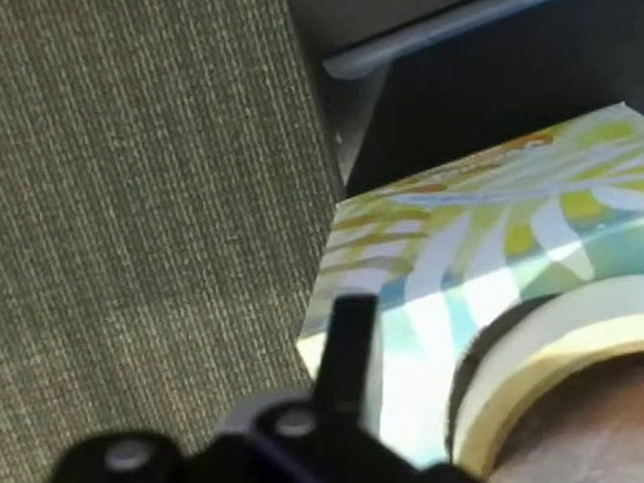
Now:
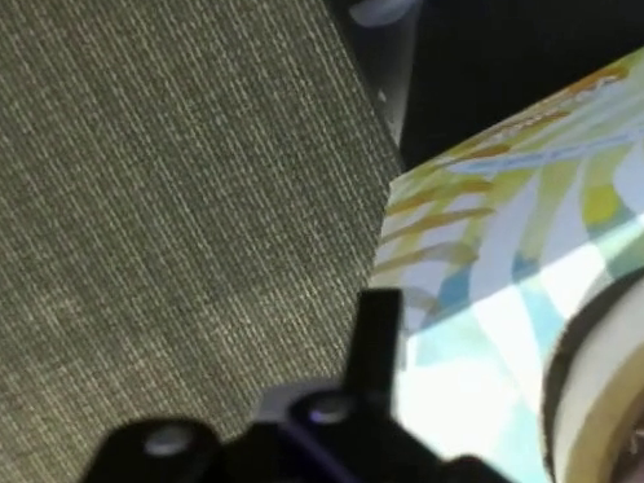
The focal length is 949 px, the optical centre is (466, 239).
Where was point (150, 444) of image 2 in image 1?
on the gripper
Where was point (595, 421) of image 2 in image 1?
[489, 412]
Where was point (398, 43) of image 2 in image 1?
[362, 96]
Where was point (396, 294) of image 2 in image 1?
moved
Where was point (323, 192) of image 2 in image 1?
[250, 218]
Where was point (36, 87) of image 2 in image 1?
out of view
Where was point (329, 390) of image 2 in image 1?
on the gripper
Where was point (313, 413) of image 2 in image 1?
on the gripper
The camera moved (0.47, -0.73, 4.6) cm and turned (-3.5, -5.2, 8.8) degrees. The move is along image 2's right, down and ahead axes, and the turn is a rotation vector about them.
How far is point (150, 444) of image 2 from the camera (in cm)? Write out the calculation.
Same point in image 1: it moves with the camera, so can't triangulate
Depth: about 10.8 cm
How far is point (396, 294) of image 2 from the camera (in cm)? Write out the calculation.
Same point in image 1: it moved, so can't triangulate
Depth: about 15.3 cm
